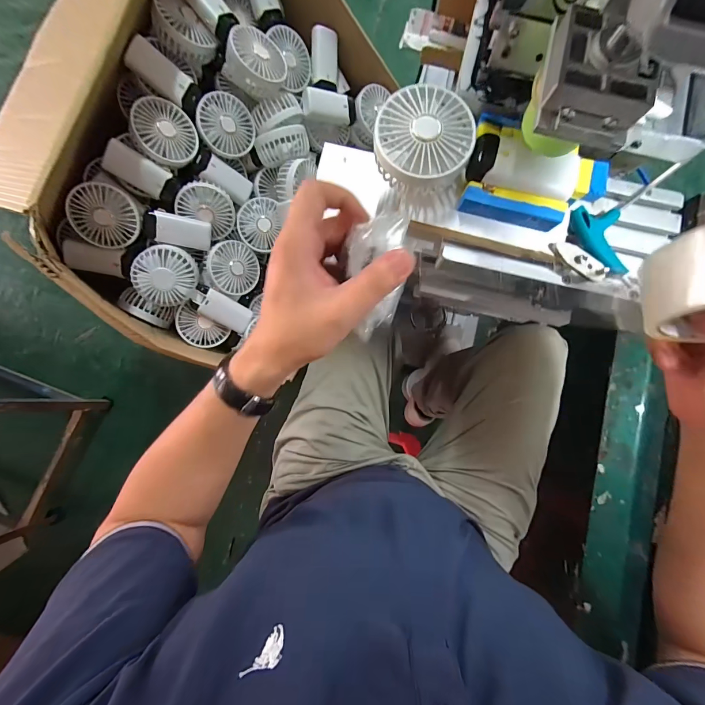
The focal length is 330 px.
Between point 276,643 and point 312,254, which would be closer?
point 276,643

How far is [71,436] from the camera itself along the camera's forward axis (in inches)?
40.65

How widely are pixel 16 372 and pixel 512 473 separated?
152.3 centimetres

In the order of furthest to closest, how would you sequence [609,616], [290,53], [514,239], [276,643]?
[290,53] > [609,616] > [514,239] > [276,643]

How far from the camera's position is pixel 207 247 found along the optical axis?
0.548 meters

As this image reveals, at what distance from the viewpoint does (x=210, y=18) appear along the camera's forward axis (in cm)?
48.6

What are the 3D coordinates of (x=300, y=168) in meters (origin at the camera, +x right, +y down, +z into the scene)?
(-0.085, -0.298, 0.538)

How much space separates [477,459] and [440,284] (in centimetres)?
27.8

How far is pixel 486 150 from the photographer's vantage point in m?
0.299

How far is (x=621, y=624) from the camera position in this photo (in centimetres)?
50.3

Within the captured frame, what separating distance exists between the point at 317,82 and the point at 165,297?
454mm

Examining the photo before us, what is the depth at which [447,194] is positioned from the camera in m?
0.330

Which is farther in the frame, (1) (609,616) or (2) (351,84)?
(2) (351,84)

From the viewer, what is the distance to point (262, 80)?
1.664ft

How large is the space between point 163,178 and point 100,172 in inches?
3.62

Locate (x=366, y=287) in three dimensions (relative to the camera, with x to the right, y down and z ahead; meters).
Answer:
(0.010, -0.044, 0.227)

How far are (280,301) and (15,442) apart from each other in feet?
5.468

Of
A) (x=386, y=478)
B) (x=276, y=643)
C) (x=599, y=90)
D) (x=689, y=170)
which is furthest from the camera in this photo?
(x=689, y=170)

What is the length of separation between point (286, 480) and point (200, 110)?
1.942 ft

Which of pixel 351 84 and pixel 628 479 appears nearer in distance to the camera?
pixel 628 479

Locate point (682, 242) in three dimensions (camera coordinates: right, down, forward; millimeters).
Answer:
(217, -73, 218)

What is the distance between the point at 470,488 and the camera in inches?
20.07

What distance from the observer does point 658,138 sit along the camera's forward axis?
30.7 centimetres
